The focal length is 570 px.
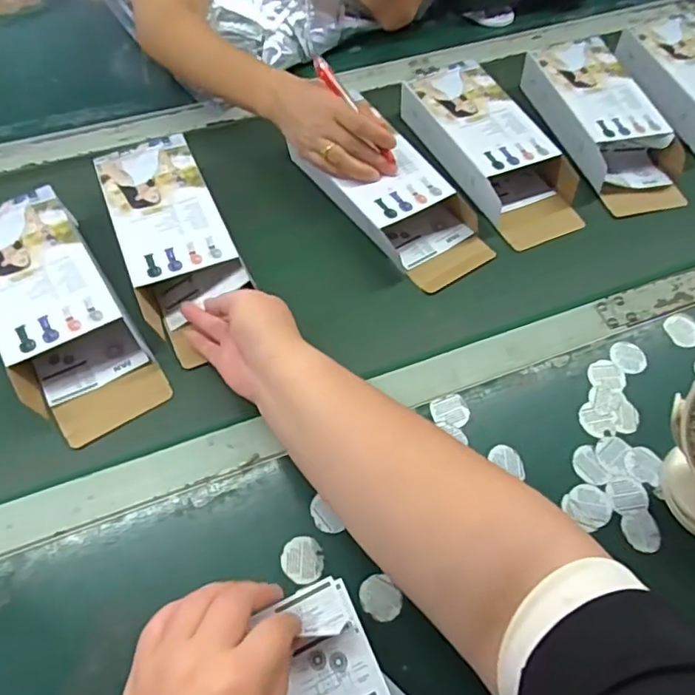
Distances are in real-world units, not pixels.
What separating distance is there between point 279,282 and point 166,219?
0.404ft

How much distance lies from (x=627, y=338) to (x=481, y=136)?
257 mm

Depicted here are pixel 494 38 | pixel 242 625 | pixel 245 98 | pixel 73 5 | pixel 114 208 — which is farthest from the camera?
pixel 73 5

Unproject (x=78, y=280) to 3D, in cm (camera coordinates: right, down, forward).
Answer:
(-23.7, -5.9, 49.9)

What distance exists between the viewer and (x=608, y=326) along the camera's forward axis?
0.536m

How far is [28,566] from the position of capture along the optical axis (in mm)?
421

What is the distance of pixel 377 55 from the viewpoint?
75.2 centimetres

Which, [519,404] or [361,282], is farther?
[361,282]

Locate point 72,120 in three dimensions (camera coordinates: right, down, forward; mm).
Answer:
(-329, -271, 676)

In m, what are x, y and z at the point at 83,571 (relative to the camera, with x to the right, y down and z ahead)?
(-0.195, 0.165, 0.418)

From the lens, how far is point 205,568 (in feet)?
1.378

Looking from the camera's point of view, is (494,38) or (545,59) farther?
(494,38)

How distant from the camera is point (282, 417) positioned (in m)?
0.405

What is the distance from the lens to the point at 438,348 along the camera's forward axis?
52.4cm

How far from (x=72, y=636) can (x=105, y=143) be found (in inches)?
20.55

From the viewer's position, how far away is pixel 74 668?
0.391 metres

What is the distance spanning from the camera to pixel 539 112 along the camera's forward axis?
693mm

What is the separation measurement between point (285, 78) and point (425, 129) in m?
0.169

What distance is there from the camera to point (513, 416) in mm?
485

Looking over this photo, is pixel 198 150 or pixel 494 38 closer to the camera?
pixel 198 150

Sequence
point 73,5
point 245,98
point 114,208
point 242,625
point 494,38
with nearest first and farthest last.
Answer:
point 242,625, point 114,208, point 245,98, point 494,38, point 73,5

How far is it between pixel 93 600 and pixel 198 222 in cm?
33.0

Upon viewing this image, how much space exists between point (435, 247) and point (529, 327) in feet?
0.426
